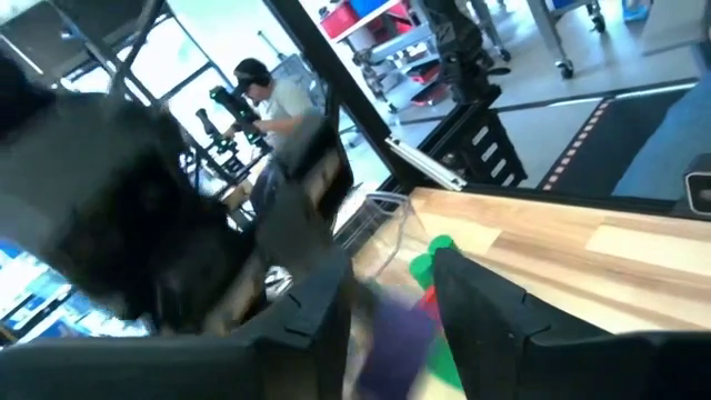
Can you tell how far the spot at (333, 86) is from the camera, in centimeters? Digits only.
56.0
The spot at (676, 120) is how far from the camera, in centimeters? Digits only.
64.8
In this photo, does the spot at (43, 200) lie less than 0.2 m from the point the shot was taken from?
Yes
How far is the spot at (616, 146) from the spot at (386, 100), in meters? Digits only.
2.473
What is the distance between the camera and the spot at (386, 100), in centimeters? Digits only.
372.8
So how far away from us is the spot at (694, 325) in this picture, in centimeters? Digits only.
25.4
